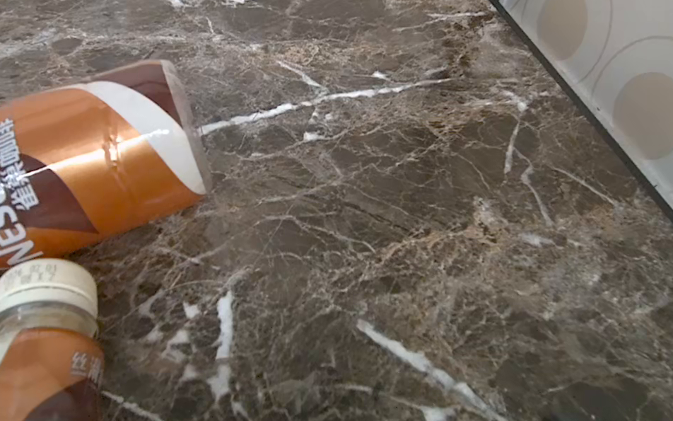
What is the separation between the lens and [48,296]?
15.1 centimetres

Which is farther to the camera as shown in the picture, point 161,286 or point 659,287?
point 659,287

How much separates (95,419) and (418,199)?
0.539 feet

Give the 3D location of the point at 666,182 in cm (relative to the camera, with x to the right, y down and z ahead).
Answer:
(22.6, -2.0, 34.2)

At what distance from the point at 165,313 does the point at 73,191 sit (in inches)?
2.26

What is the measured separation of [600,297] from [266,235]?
0.499 feet

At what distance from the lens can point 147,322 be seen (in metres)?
0.184

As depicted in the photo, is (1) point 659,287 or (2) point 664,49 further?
(2) point 664,49

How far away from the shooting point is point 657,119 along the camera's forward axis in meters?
0.342

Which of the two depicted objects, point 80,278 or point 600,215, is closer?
point 80,278

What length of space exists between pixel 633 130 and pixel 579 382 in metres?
0.236

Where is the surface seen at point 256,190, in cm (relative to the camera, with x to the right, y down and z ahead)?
(-4.0, -1.0, 22.8)

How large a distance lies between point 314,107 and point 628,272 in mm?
173

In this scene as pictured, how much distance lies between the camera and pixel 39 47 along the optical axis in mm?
265

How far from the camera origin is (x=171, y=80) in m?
0.169

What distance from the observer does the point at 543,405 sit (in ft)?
0.628

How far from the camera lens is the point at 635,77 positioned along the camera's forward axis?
0.353 meters

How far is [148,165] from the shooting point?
0.164 metres

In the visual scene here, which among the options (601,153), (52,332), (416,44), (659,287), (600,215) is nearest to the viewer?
(52,332)

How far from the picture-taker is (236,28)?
1.000ft

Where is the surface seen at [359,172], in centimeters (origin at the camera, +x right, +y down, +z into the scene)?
(1.1, -1.9, 24.6)

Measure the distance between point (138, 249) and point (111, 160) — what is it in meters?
0.052

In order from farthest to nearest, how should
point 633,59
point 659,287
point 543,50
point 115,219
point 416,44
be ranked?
point 543,50
point 633,59
point 416,44
point 659,287
point 115,219
